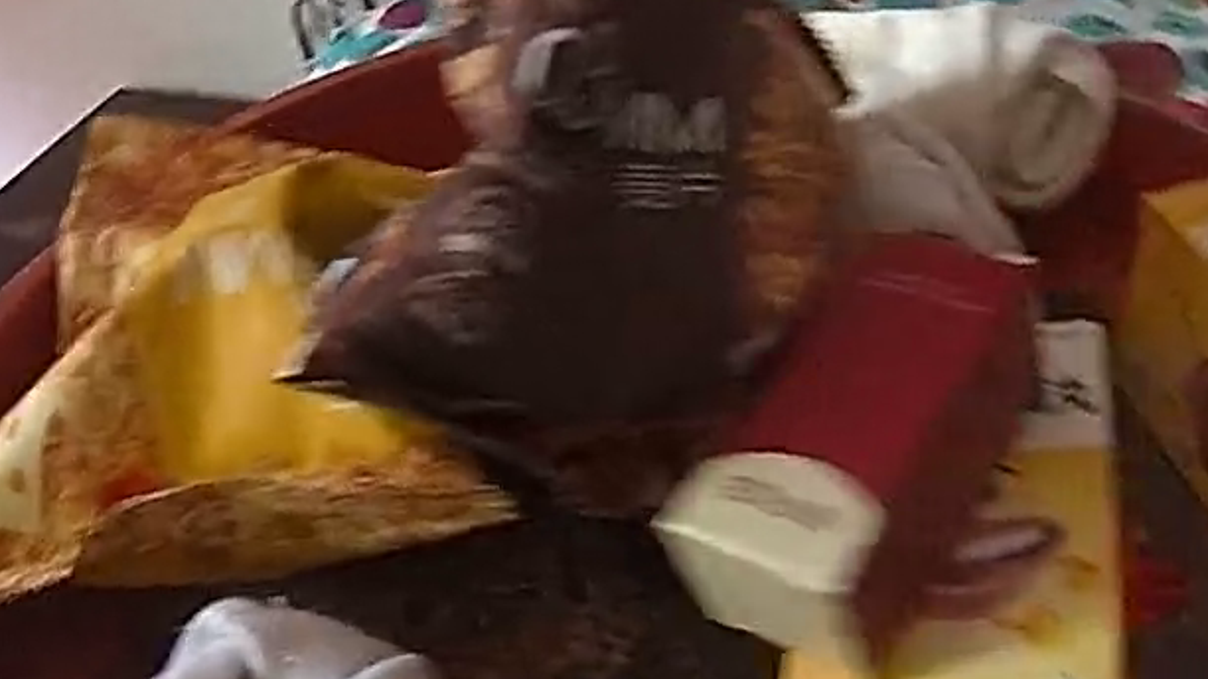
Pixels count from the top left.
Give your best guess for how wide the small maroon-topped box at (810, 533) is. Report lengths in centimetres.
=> 3.6
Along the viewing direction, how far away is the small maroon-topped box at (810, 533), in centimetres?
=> 16.1
